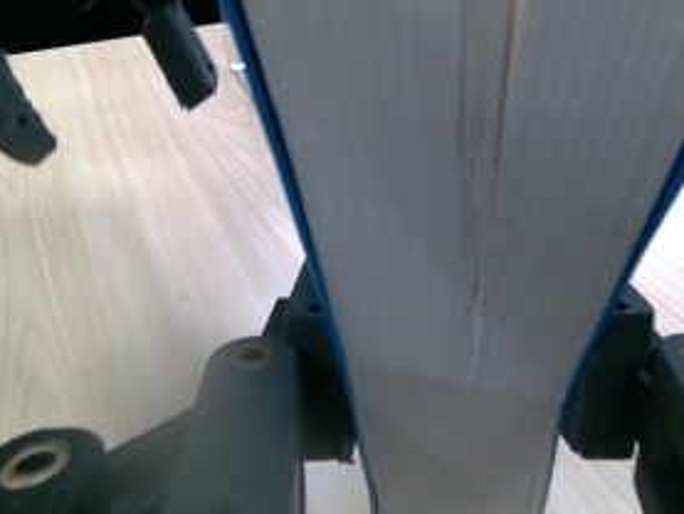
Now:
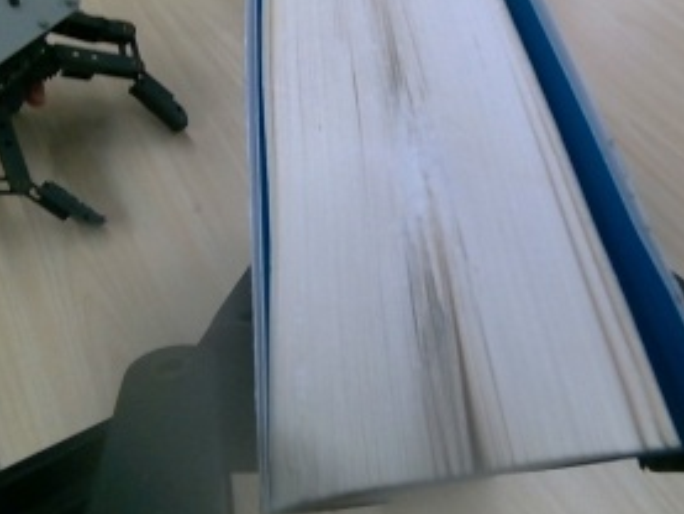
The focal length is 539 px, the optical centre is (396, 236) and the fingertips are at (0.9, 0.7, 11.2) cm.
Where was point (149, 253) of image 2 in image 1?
[118, 336]
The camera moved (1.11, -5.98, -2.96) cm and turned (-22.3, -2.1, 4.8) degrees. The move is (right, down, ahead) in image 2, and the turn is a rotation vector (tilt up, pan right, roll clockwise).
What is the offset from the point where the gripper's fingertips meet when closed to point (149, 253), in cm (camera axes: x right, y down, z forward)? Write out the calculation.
In image 1: (118, 336)
Lens distortion: small
Corrected for the turn = (118, 336) rotated by (22.3, 2.1, -4.8) degrees = (144, 146)
Disparity in y = 146 − 253 = -107 px
Pixels from centre = 146 − 236 = -90 px
Depth = (focal length × move down − pixels from centre × move ahead) / disparity = (539 × (-5.98) − (-90) × (-2.96)) / (-107) = (-3223.22 − 266.4) / (-107) = -3489.62 / (-107) = 32.6 cm
Right of the camera ≈ -15.1 cm
Down from the camera ≈ 1.0 cm
Offset = (right, down, depth) − fingertips = (-15.1, 1.0, 32.6) − (0.9, 0.7, 11.2) = (-16.0, 0.3, 21.4) cm
Is that point where the fingertips would close? no
